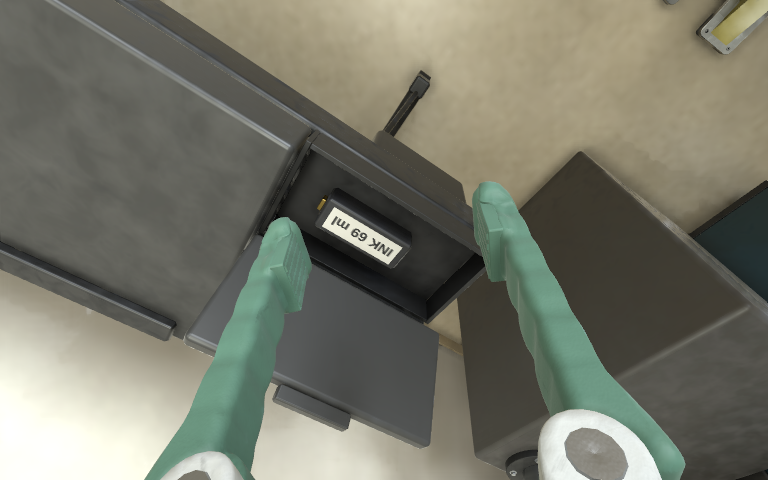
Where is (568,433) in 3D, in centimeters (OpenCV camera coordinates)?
(3.4, 3.6, 6.5)

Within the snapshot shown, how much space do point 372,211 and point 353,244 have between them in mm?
44

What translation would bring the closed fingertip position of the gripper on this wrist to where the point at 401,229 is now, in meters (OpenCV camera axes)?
(0.019, -0.008, 0.243)

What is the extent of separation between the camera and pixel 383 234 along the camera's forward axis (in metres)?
0.399

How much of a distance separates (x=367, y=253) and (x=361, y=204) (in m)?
0.058

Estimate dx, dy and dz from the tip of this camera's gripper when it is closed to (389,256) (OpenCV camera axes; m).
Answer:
(0.005, 0.024, 0.237)

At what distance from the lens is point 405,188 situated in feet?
1.302

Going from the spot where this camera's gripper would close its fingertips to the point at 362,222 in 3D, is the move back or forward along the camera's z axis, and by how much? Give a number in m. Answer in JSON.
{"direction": "forward", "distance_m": 0.216}

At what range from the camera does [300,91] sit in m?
1.088

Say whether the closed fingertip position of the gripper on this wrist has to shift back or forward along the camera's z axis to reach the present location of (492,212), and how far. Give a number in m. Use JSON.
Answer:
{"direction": "back", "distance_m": 0.030}

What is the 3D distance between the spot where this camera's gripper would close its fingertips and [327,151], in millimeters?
202

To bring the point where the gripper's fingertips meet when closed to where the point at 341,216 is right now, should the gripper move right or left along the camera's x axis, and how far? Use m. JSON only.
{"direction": "left", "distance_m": 0.049}

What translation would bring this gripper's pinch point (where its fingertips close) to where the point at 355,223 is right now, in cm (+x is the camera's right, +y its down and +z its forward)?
(-3.4, -1.4, 21.7)

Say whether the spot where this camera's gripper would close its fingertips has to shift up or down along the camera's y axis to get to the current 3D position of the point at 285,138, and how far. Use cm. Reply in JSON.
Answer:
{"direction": "up", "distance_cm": 8.8}

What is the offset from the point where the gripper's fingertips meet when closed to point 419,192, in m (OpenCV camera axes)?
(0.040, -0.051, 0.238)

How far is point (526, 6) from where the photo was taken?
91.9 centimetres

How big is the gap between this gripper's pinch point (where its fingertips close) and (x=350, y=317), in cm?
21.2

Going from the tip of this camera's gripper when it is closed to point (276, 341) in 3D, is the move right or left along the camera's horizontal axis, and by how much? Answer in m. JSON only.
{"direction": "left", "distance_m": 0.042}

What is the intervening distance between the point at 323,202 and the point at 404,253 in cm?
11.0

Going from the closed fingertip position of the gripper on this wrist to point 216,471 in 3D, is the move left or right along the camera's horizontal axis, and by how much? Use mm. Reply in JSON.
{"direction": "left", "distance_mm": 36}
